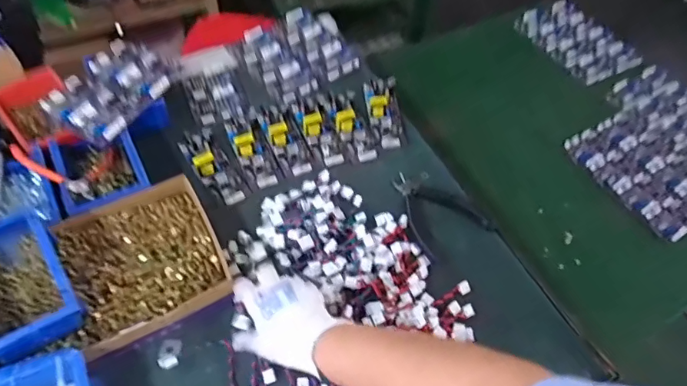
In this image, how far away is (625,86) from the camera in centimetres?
101.0

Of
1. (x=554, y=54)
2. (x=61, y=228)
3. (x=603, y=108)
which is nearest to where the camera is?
(x=61, y=228)

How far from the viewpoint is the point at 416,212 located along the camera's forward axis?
717mm

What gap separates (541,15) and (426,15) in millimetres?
783

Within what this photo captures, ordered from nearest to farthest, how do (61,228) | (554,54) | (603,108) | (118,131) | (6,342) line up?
(6,342)
(61,228)
(118,131)
(603,108)
(554,54)

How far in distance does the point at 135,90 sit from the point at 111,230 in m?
0.225

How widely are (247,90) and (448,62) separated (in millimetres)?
499

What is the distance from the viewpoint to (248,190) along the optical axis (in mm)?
724

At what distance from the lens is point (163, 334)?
0.574m

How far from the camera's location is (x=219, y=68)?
873mm

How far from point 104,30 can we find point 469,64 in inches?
51.76

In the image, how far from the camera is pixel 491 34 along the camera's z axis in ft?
3.385

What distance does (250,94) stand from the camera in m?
0.841

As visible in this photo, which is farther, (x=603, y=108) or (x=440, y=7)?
(x=440, y=7)

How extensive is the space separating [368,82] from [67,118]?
1.540 ft

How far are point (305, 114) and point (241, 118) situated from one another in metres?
0.102

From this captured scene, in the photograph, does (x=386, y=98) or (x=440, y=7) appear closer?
(x=386, y=98)

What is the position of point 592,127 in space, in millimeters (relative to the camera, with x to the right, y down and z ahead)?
(484, -128, 954)

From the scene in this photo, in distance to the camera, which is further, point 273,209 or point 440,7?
point 440,7

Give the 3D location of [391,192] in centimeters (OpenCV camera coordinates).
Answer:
(7.3, -0.1, 74.1)

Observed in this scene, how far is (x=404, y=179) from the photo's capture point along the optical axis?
0.744 metres

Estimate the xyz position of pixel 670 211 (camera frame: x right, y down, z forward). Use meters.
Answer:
(0.551, 0.030, 0.827)

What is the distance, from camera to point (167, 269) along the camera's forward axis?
0.590 metres
